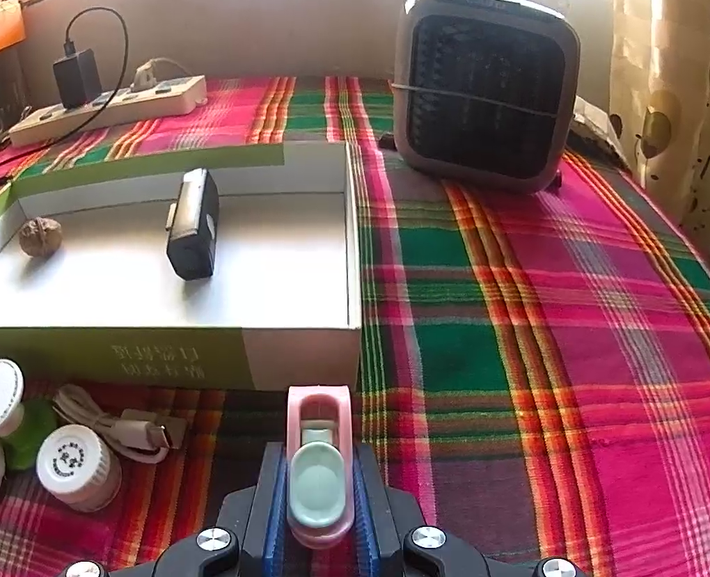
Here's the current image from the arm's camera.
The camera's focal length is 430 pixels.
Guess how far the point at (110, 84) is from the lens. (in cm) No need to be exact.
52 centimetres
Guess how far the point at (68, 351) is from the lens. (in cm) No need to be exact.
14 centimetres
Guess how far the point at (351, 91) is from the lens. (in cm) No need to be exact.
46 centimetres
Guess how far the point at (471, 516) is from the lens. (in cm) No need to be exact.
12 centimetres
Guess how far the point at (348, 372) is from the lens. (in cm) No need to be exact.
15 centimetres
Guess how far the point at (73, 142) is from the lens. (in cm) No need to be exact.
38 centimetres
